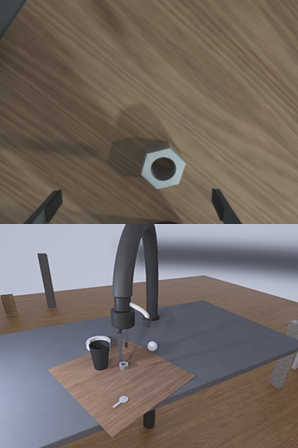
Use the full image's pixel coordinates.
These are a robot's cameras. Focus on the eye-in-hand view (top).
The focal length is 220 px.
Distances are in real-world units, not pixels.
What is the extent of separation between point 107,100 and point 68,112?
0.111 feet

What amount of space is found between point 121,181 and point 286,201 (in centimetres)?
15.7

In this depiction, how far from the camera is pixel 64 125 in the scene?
18.7cm

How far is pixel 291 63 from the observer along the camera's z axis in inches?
7.02

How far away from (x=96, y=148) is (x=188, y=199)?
96 millimetres

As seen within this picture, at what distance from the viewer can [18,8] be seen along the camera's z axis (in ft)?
0.561

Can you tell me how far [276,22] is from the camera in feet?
0.565

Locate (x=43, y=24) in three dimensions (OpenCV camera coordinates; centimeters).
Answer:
(-7.9, -6.6, 17.1)

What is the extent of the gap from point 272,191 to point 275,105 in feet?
0.268

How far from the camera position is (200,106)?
0.185m

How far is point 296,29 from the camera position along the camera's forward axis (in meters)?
0.173

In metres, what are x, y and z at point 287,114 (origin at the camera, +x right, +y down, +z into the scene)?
(0.119, 0.002, 0.187)

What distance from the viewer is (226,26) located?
0.172 meters

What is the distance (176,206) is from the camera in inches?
7.99

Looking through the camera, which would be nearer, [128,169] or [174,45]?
[174,45]

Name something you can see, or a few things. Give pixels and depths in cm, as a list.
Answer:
- nut [167, 174]: 18.7 cm
